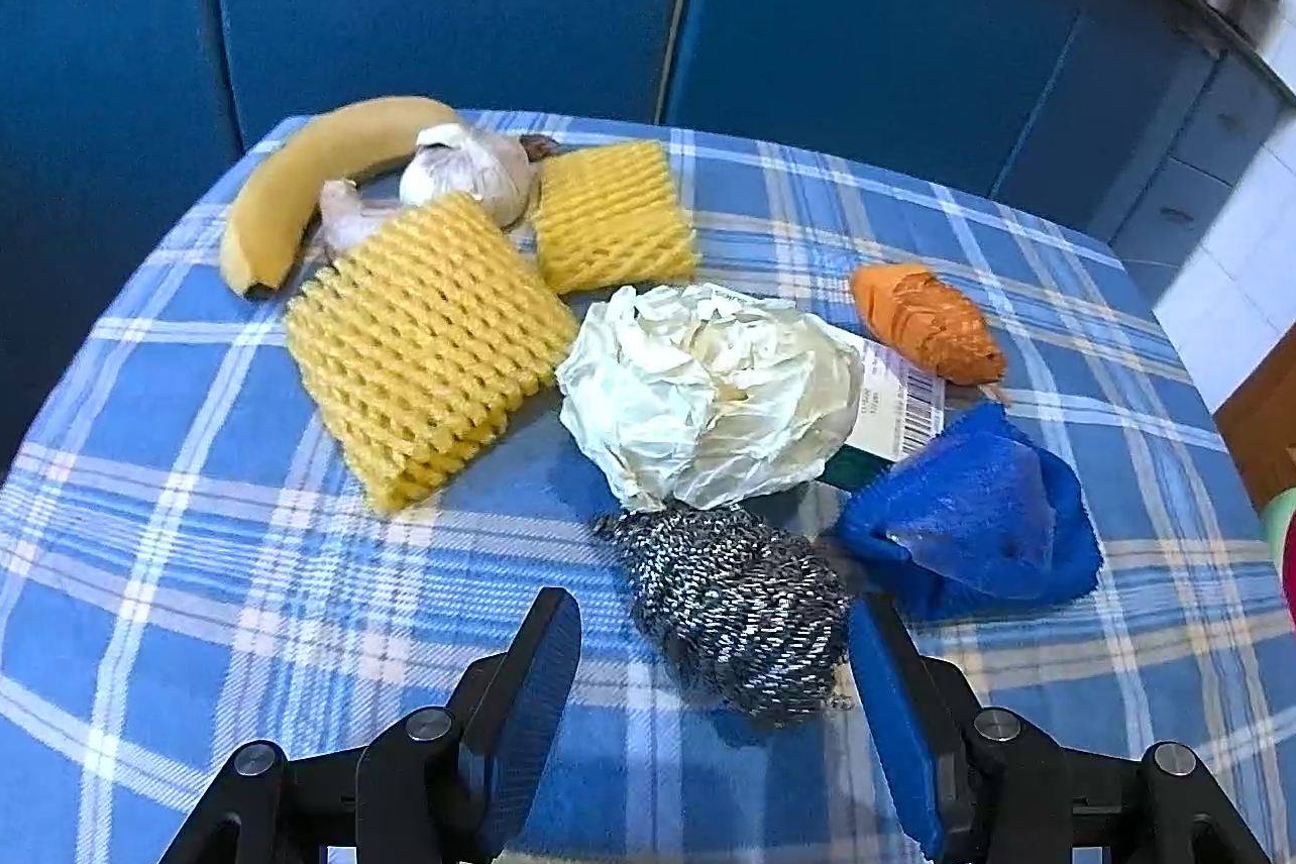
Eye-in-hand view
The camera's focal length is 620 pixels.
If a vertical crop line were drawn between the banana peel and the crumpled white wrapper, which side, right or left, should you keep to retain the crumpled white wrapper?
Options: left | right
right
A speaker who always confuses left and right asks for 'the left one' of the steel wool scrubber and the banana peel in this picture. Which do they actually want, the steel wool scrubber or the banana peel?
Options: the banana peel | the steel wool scrubber
the steel wool scrubber
If you guide a person facing the camera toward the blue cloth located at column 977, row 525 by clock directions, with 12 straight ahead, is it closer to 3 o'clock or 9 o'clock?
Options: 3 o'clock | 9 o'clock
9 o'clock
